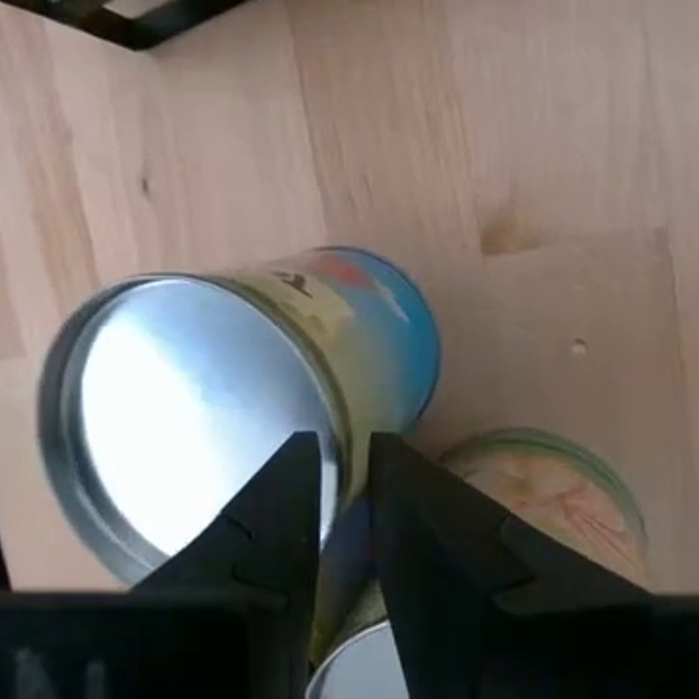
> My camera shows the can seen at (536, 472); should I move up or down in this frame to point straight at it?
down
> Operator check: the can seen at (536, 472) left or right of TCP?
right
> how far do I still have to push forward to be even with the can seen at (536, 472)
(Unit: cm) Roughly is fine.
4
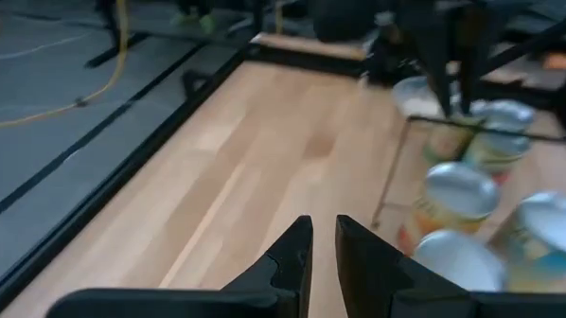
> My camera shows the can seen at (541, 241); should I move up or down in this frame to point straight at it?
down
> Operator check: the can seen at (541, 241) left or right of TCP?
right
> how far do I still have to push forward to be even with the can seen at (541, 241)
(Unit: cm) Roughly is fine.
12
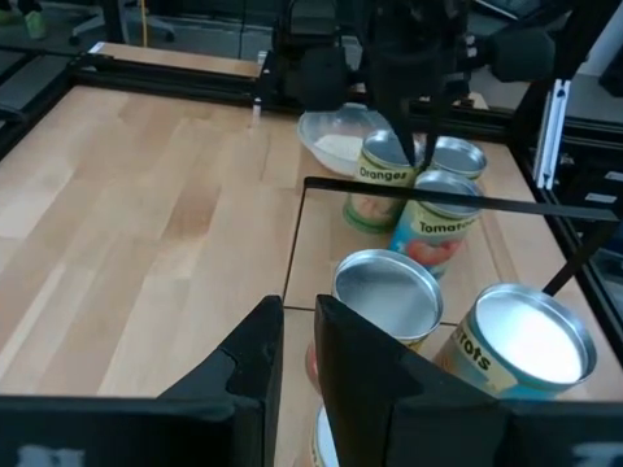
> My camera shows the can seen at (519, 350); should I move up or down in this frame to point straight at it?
down
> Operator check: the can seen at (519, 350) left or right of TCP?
right
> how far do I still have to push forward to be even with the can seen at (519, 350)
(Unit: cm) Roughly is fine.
10
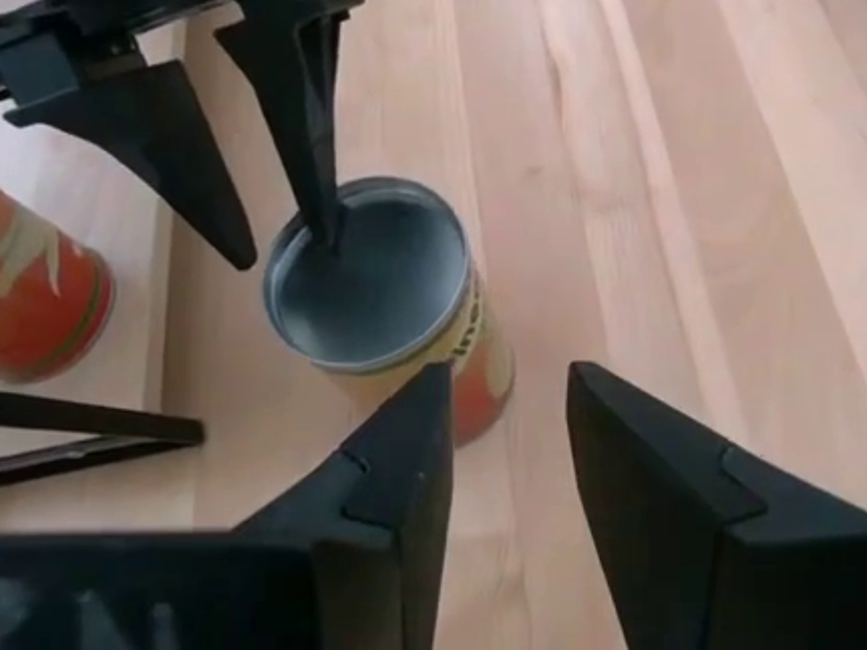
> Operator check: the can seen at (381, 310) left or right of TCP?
left
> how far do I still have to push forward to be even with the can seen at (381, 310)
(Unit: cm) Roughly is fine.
8
